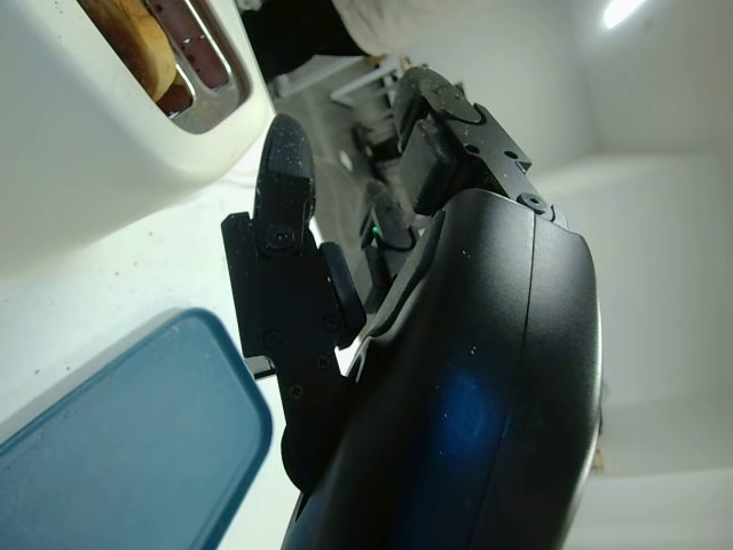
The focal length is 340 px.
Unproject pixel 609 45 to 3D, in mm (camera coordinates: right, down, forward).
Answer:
(2088, -1826, 2745)

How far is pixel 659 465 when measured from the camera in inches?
109.01

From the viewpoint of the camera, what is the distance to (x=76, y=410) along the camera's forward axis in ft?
0.666

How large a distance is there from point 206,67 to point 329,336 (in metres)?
0.163

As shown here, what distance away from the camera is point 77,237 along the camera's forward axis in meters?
0.162

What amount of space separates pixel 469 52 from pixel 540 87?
714mm

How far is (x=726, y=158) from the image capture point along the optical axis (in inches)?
101.18

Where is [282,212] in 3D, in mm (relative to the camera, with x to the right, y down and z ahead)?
(-18, -14, 88)

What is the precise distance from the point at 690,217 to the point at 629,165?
0.638 metres

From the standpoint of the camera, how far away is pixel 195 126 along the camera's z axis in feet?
0.456

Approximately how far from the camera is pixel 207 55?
173 millimetres

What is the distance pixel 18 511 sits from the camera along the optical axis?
0.541ft

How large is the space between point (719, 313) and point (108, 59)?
13.702 ft

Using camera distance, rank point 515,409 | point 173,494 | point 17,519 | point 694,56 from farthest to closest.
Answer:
point 694,56 → point 173,494 → point 17,519 → point 515,409

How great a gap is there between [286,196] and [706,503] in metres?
3.956

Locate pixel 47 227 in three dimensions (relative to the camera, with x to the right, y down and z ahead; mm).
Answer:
(-137, -19, 152)

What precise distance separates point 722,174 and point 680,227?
0.482 metres

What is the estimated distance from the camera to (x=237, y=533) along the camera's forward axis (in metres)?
0.289

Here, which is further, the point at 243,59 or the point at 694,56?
the point at 694,56

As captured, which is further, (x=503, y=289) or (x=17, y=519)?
(x=17, y=519)

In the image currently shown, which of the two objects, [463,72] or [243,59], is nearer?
[243,59]

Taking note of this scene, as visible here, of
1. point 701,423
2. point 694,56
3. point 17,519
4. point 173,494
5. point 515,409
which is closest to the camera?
point 515,409

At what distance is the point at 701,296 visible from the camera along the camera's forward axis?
9.309 ft
